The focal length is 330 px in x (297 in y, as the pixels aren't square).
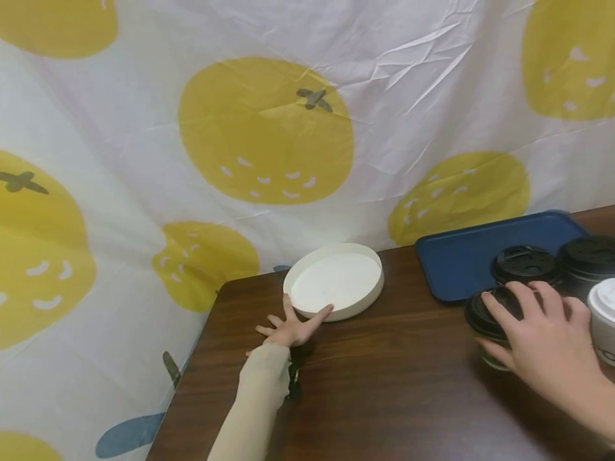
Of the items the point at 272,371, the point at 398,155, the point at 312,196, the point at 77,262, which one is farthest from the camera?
the point at 312,196

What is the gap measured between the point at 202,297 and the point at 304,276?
10.36 inches

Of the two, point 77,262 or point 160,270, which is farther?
point 160,270

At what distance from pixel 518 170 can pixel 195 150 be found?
64.6 cm

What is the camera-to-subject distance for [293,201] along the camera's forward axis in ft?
2.280

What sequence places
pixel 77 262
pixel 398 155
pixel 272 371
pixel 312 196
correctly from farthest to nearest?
pixel 312 196, pixel 398 155, pixel 77 262, pixel 272 371

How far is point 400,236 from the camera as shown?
762mm

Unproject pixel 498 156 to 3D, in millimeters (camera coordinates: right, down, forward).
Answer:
(367, -158, 639)

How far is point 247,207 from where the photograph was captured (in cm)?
72.0

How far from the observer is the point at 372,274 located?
66.8 cm

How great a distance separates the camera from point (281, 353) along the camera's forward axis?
49.0 centimetres

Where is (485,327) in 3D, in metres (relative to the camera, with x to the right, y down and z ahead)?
(0.230, 0.138, 0.426)

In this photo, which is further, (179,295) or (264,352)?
(179,295)

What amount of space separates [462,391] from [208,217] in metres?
0.587

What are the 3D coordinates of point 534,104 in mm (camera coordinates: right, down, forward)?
(400, -246, 585)

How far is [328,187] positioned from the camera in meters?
0.660

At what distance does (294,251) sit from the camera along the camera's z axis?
0.804 meters

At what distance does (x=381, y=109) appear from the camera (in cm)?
55.4

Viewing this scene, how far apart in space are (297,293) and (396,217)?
0.280 meters

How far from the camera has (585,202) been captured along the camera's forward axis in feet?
2.248

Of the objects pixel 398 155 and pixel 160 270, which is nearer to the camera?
pixel 398 155

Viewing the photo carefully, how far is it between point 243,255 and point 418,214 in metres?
0.421

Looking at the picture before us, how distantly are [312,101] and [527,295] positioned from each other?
0.435 m
